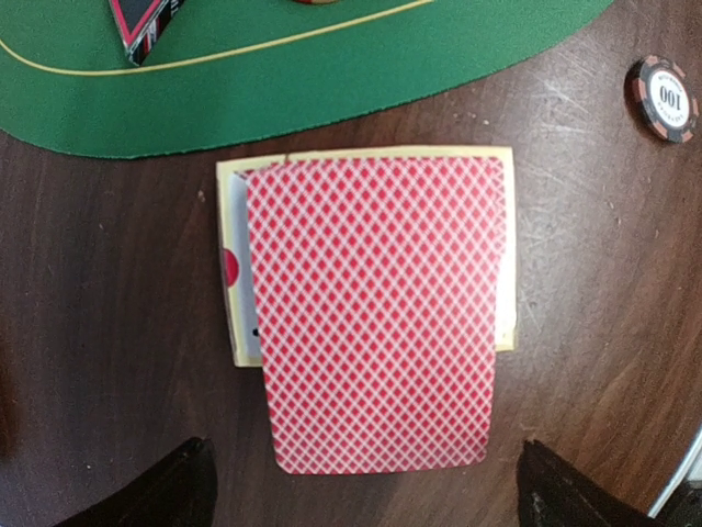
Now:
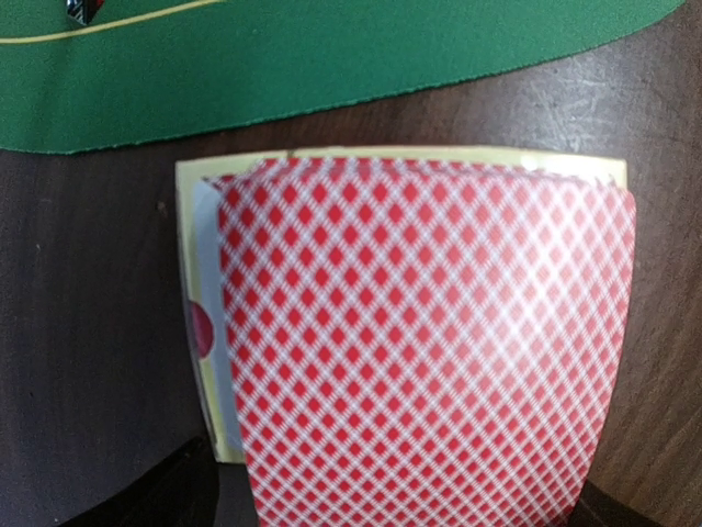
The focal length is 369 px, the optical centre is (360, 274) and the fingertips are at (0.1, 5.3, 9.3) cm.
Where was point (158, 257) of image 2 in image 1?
[198, 229]
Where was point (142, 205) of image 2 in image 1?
[186, 194]
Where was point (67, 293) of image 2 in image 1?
[124, 260]
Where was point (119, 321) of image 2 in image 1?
[165, 277]
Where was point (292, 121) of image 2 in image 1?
[289, 136]
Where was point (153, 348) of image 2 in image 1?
[190, 296]
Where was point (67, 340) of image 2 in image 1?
[121, 297]
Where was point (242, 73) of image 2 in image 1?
[255, 103]
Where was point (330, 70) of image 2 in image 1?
[312, 101]
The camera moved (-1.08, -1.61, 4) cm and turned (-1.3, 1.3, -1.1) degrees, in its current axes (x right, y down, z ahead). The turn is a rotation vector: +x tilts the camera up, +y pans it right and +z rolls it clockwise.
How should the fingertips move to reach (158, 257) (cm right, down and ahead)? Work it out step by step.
Same point in image 1: (198, 229)
Lens distortion: too large to triangulate
Depth by eye ≈ 8.4 cm
Right of the camera ≈ -5.1 cm
Down from the camera ≈ -0.4 cm
Offset = (right, down, depth) - fingertips = (-5.1, -0.4, 8.4) - (0.1, 5.3, 9.3) = (-5.2, -5.7, -0.9) cm
Would closing now pinch that exact spot? no
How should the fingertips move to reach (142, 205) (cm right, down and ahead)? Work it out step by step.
Same point in image 1: (186, 194)
Lens distortion: too large to triangulate
Depth by eye ≈ 8.2 cm
Right of the camera ≈ -5.6 cm
Down from the camera ≈ -1.8 cm
Offset = (right, down, depth) - fingertips = (-5.6, -1.8, 8.2) - (0.1, 5.3, 9.3) = (-5.7, -7.1, -1.1) cm
Would closing now pinch that exact spot? no
